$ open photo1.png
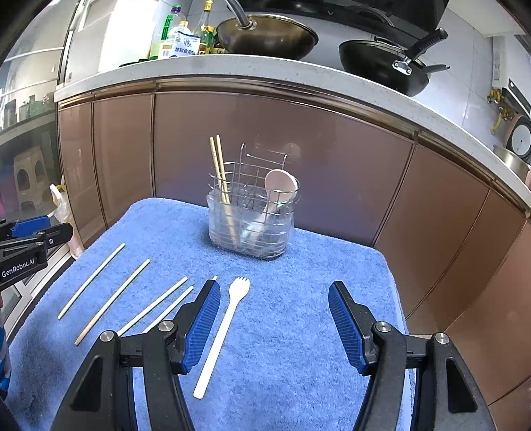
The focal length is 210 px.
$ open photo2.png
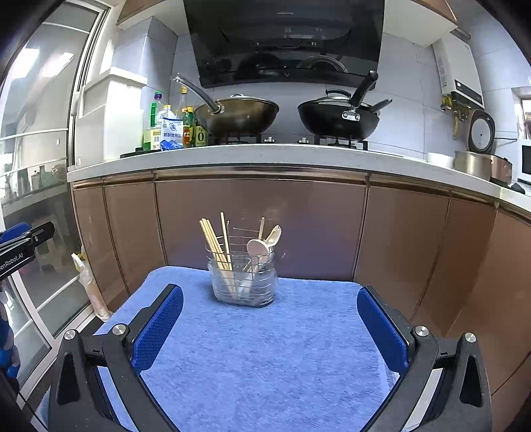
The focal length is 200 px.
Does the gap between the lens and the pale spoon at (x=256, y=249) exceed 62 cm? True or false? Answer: false
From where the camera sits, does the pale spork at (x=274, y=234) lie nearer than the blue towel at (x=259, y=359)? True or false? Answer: false
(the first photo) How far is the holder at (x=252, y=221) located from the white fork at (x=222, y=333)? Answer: 17.5 cm
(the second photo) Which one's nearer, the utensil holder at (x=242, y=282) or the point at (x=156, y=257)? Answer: the utensil holder at (x=242, y=282)
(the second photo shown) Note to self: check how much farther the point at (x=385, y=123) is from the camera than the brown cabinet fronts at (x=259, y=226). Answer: 33.8 cm
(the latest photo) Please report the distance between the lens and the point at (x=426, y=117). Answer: 77.8 cm
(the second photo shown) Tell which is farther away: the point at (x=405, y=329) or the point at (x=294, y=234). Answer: the point at (x=294, y=234)
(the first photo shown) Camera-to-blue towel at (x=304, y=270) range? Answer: 35.8 cm
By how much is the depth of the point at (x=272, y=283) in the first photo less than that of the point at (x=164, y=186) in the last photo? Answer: 17.8 cm
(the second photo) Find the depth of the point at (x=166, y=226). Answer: 54.1 cm
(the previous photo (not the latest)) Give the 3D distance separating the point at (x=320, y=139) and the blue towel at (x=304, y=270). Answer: 24.1 cm
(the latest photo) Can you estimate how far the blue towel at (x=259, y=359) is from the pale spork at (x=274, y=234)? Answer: 23.3 cm
